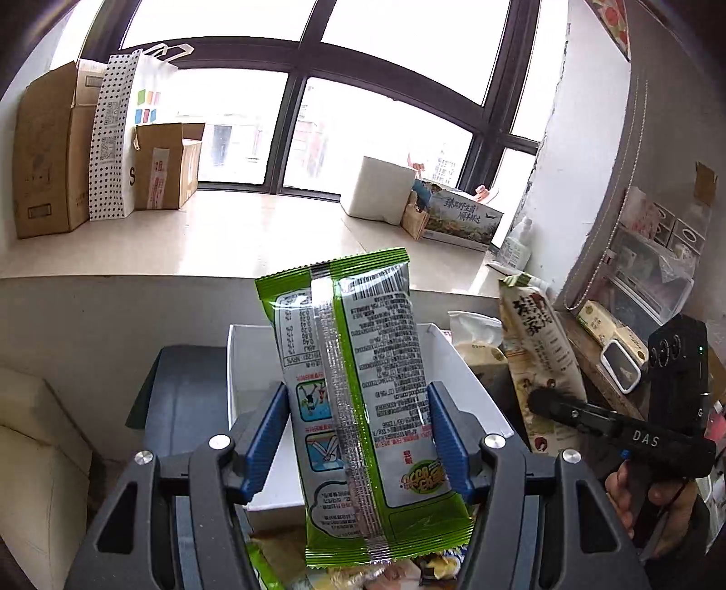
Assess if the spot at (x=447, y=111) is at a larger distance from the camera than the spot at (x=215, y=446).

Yes

Which has more distance from the camera: the spot at (x=158, y=198) or the spot at (x=415, y=366)?

The spot at (x=158, y=198)

Could you check if the spot at (x=424, y=533) is closer to the camera than 20 centimetres?

Yes

For the spot at (x=429, y=262) and the spot at (x=386, y=523), whose distance to the camera is larger?

The spot at (x=429, y=262)

What's the as-the-crow-flies distance from the spot at (x=415, y=366) to the spot at (x=215, y=446), in centimetres?

Around 8.1 centimetres

How far does the spot at (x=158, y=198) sit from the spot at (x=386, y=523), in centimetres?

Around 72.1 centimetres

